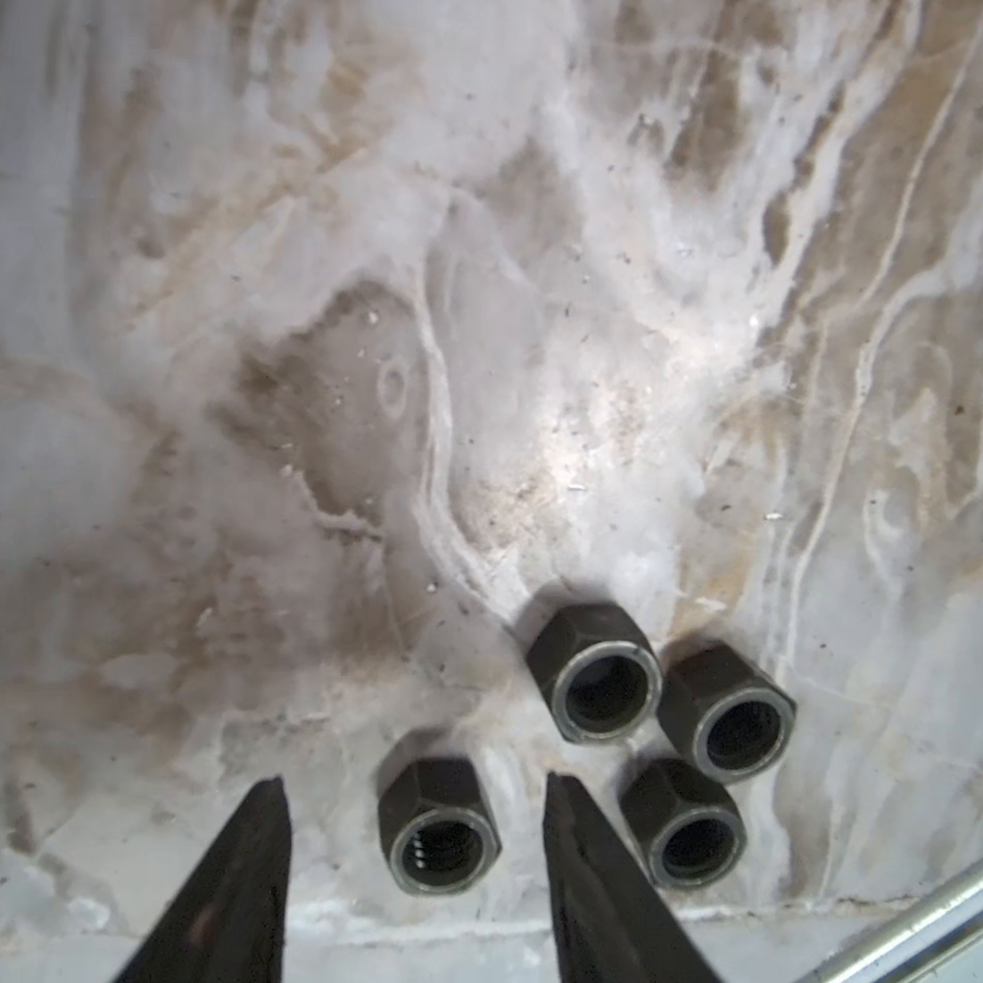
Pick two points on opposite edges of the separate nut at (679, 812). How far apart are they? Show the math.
Real size ≈ 2.5 cm
Opposite edges: (656, 760), (711, 881)
Size in pixels = √((711 - 656)² + (881 - 760)²) = 133 px
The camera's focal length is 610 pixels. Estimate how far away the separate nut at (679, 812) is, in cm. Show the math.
Distance = focal length · real size / size in pixels = 610 · 2.5 / 133 = 11.5 cm
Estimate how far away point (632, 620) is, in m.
0.108
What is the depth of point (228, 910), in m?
0.069
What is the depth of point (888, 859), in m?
0.145
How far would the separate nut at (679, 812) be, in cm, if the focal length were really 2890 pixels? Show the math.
Distance = focal length · real size / size in pixels = 2890 · 2.5 / 133 = 54.3 cm
